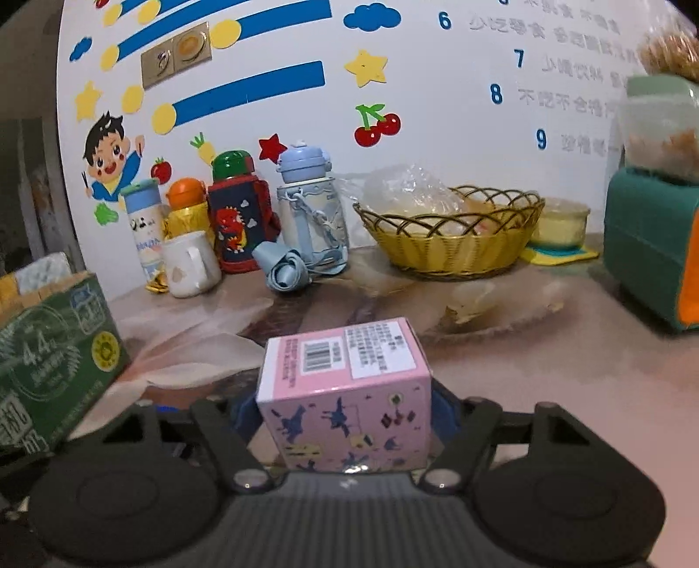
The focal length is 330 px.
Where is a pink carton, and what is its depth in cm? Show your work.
Position in the image: (345, 393)
Opposite edges: (256, 401), (431, 393)
Apparent size = √((431 - 256)² + (401 - 393)²) = 175 px
True size ≈ 6.1 cm
Distance = focal length · true size / apparent size = 330 · 6.1 / 175 = 11.5 cm
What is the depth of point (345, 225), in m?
0.507
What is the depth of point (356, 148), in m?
0.477
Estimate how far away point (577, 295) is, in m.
0.276
